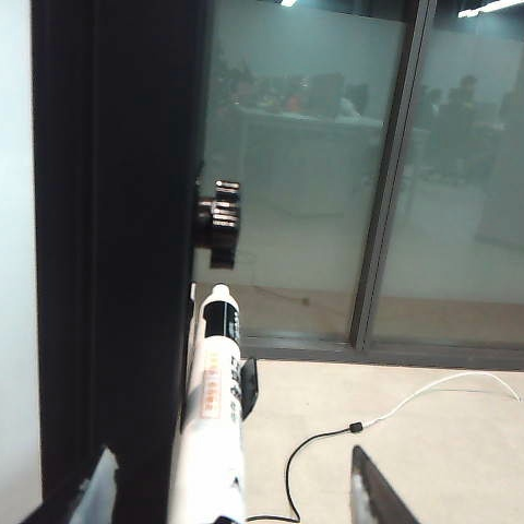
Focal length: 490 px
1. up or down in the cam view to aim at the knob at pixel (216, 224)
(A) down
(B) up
(B) up
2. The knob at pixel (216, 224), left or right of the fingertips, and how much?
7 millimeters left
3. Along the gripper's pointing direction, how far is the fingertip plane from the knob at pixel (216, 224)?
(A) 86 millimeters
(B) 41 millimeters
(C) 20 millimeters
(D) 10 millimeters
(B) 41 millimeters
